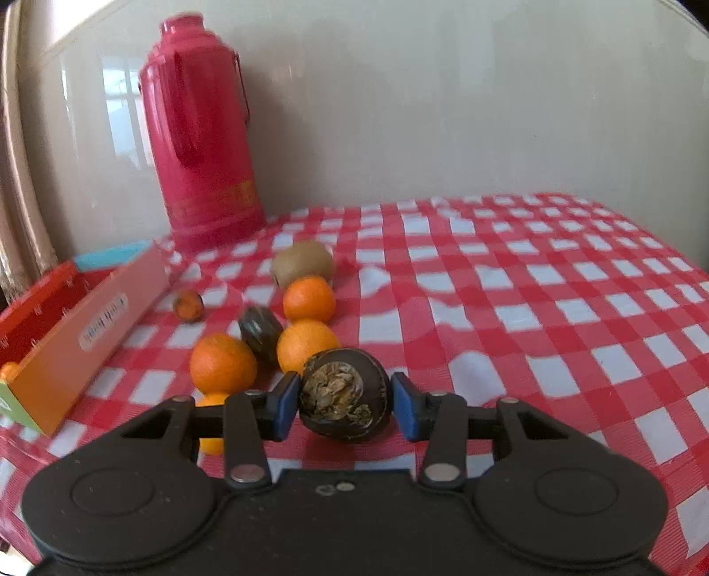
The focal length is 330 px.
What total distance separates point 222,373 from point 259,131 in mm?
452

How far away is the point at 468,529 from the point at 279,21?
1.999ft

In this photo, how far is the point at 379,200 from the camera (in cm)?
53.4

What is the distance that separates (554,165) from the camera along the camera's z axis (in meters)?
0.470

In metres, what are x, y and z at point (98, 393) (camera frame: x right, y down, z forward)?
(-0.197, 0.074, 0.201)

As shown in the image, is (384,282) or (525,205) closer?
(384,282)

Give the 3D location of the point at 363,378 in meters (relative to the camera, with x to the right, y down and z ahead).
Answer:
(0.007, 0.030, 0.125)

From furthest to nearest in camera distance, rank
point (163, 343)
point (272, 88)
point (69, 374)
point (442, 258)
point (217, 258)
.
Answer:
point (272, 88) > point (217, 258) > point (442, 258) > point (163, 343) > point (69, 374)

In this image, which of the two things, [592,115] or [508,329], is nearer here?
[508,329]

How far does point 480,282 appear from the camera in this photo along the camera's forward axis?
10.61 inches

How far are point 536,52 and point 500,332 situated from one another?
52.2cm

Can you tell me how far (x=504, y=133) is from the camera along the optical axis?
456 mm

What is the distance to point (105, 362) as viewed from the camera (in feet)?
0.767

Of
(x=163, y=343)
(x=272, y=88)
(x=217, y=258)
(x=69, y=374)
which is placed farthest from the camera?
(x=272, y=88)

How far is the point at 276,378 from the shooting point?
202 millimetres

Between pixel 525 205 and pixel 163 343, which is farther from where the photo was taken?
pixel 525 205

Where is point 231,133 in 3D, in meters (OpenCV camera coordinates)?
(-0.154, -0.227, 0.389)

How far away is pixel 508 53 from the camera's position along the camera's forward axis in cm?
38.2

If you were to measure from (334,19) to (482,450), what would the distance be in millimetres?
577

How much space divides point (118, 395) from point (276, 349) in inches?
5.37

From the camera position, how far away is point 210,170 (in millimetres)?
384

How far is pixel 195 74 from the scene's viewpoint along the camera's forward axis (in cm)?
31.1
